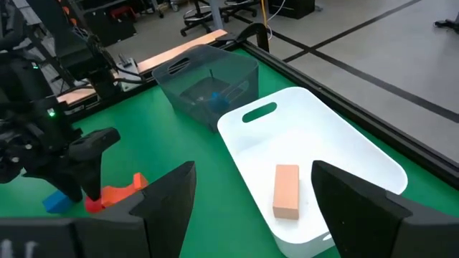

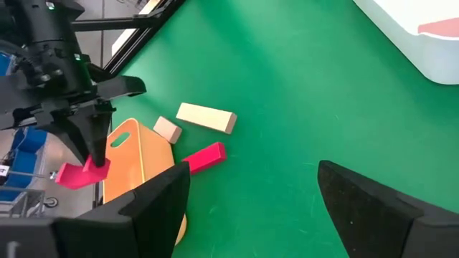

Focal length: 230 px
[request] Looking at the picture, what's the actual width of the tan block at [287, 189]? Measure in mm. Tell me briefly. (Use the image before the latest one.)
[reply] My estimate is 29mm.
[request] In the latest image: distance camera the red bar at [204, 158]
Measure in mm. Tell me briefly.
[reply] Maybe 331mm.
